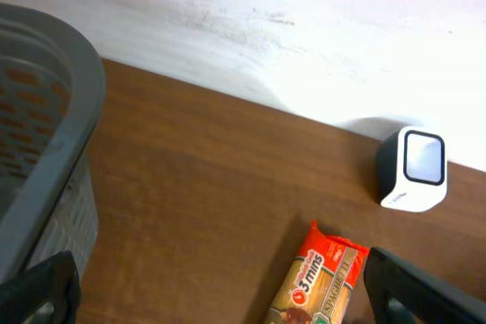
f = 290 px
Left of the end effector or right of it, where's the grey perforated basket @ (19, 73)?
=> Left.
For this image, determine the depth of the grey perforated basket @ (19, 73).
=> 22.7 cm.
how much up/down does the arm need to go, in the gripper's own frame, to face the grey perforated basket @ (19, 73) straight on
=> Up: 3.6 cm.
